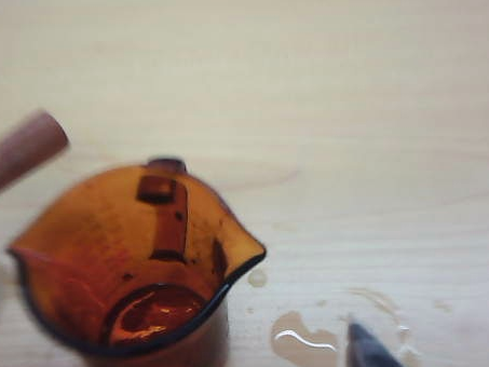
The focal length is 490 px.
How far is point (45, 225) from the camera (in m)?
0.144
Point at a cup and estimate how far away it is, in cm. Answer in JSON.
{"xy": [136, 284], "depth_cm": 18.2}
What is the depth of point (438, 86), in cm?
25.1
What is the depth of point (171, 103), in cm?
25.9
